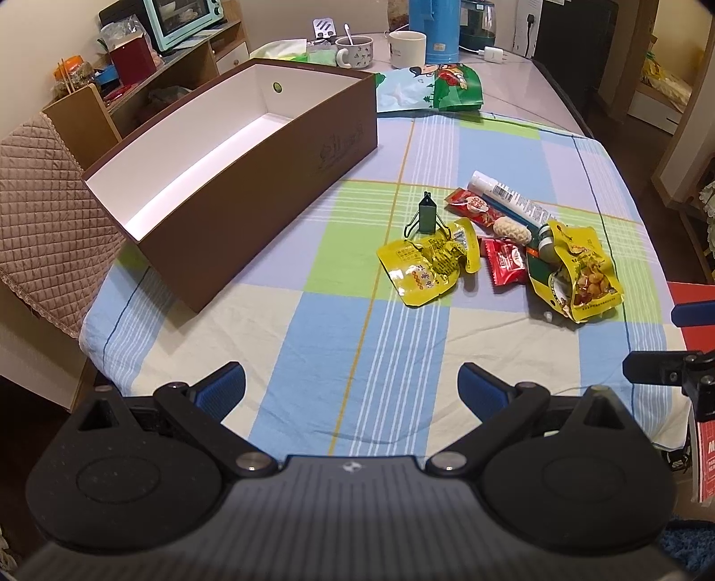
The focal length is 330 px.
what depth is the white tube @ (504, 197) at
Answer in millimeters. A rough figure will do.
366 mm

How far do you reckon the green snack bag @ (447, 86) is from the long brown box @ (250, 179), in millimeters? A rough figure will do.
389 mm

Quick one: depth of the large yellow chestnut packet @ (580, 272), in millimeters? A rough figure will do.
288 mm

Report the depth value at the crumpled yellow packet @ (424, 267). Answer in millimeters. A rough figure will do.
335 mm

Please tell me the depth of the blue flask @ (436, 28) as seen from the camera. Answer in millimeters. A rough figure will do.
582 mm

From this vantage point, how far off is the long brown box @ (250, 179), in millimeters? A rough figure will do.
299 mm

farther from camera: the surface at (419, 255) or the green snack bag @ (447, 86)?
the green snack bag @ (447, 86)

